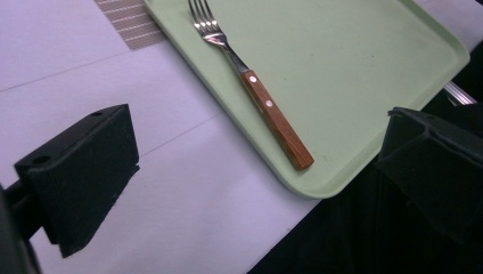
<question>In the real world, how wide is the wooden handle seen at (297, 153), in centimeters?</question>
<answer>1.6 centimeters.</answer>
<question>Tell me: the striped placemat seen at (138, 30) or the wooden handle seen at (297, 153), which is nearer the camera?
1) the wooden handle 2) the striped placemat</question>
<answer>1</answer>
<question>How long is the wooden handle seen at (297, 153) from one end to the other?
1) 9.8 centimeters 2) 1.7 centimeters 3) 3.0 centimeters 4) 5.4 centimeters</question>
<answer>1</answer>
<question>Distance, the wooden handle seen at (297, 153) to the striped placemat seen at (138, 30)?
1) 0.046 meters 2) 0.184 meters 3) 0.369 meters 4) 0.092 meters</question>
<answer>2</answer>
